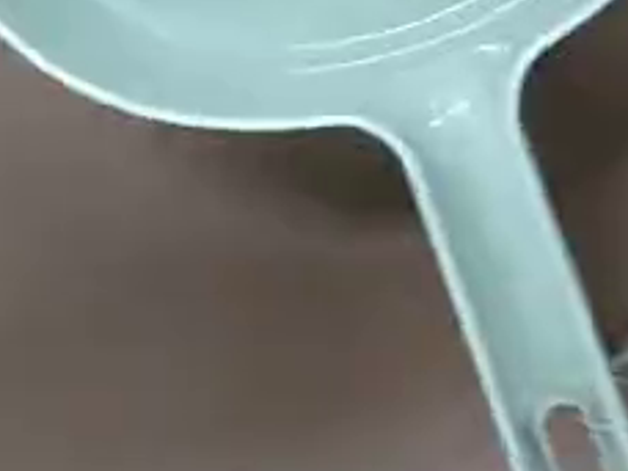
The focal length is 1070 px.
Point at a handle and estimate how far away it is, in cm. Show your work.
Location: (464, 147)
Opposite edges: (475, 353), (591, 316)
Span in pixels = sqrt((591 - 475)^2 + (353 - 316)^2) = 122 px
Physical span ≈ 2.8 cm
Distance from the camera = focal length * physical span / span in pixels = 1070 * 2.8 / 122 = 24.6 cm
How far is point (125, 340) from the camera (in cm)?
33.2
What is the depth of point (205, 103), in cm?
26.4
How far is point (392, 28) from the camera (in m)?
0.297
